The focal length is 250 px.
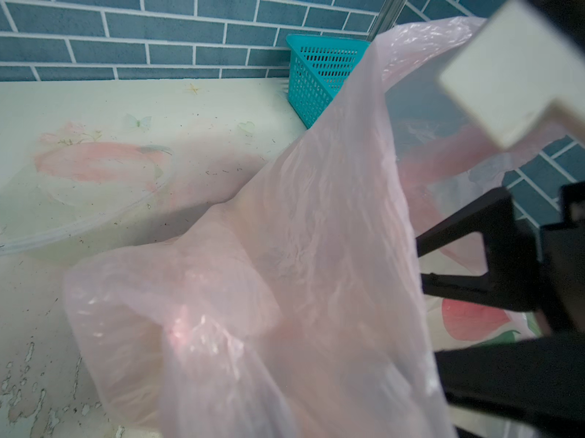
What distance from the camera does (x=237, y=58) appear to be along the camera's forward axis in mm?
581

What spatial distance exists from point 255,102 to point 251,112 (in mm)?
36

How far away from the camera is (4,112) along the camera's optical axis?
32.1 cm

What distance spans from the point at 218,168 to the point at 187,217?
106 millimetres

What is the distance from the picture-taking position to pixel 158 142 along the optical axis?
39.2cm

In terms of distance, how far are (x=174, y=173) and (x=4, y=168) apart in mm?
212

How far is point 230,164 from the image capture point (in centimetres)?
42.4

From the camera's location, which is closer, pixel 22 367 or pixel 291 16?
pixel 22 367

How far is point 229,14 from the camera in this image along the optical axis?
0.508m

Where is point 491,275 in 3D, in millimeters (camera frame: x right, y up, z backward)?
(101, -28, -140)

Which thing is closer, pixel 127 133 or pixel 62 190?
pixel 62 190

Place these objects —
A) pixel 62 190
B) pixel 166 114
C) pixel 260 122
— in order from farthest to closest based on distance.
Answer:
pixel 260 122, pixel 166 114, pixel 62 190

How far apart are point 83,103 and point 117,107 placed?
5.0cm

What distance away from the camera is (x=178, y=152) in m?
0.396

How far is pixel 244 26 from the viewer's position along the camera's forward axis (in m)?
0.542

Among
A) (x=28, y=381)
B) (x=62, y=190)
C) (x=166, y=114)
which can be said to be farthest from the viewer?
(x=166, y=114)

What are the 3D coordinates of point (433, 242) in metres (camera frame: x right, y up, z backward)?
(0.079, -0.014, -0.151)

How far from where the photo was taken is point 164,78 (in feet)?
1.682

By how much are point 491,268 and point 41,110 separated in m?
0.562

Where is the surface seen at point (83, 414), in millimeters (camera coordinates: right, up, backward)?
(-197, -172, -197)

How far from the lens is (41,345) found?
210mm

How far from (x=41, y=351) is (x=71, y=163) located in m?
0.235

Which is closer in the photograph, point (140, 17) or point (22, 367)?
point (22, 367)
